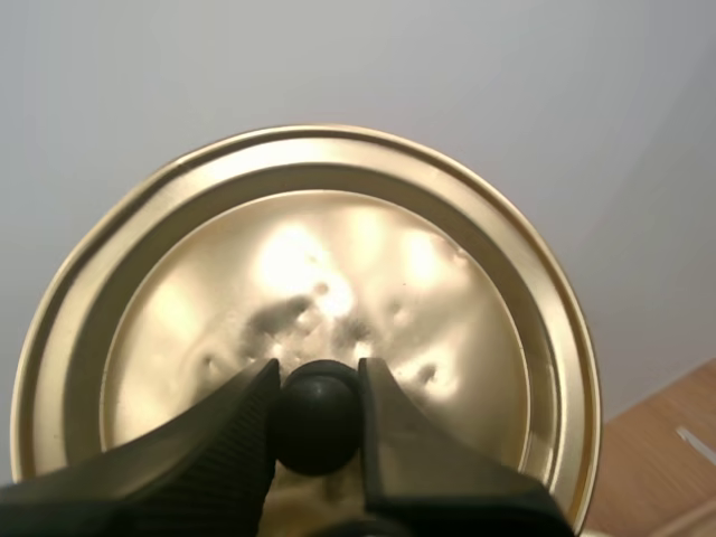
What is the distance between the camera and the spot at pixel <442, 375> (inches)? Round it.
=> 5 in.
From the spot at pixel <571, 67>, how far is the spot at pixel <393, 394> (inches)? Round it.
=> 15 in.
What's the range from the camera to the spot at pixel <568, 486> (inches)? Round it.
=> 5 in.
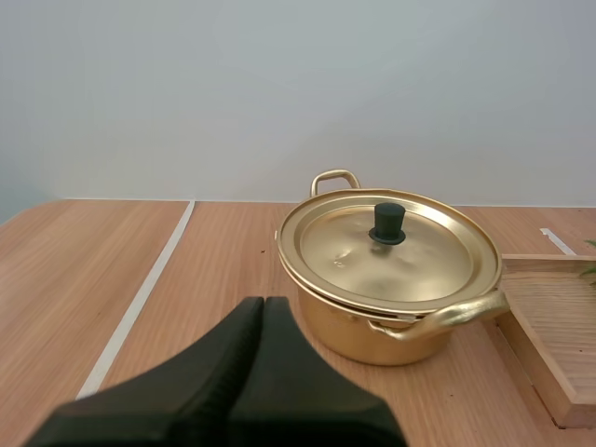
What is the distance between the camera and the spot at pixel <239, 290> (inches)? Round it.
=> 14 in.
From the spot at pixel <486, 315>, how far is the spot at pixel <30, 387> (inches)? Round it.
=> 12 in.
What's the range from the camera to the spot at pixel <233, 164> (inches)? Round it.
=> 19 in.
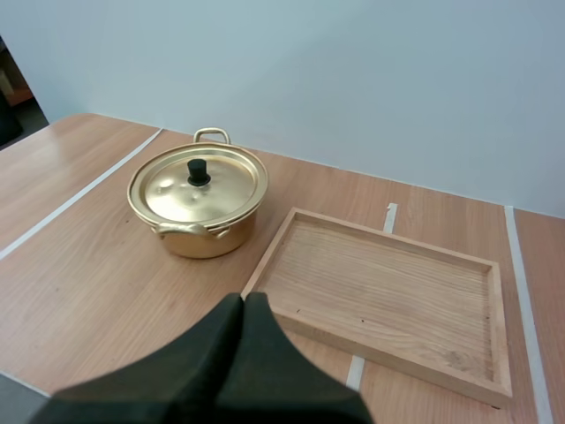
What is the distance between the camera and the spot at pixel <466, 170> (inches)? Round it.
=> 20 in.
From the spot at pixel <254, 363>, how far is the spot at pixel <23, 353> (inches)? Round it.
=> 15 in.
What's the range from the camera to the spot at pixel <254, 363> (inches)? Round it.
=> 3 in.
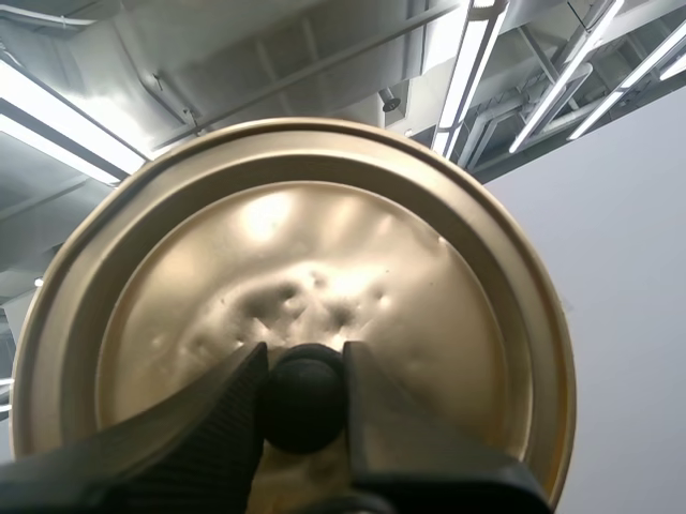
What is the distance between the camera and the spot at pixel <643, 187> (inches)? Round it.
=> 31 in.
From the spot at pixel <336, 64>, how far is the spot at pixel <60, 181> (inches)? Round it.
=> 68 in.
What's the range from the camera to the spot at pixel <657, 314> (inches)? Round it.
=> 28 in.
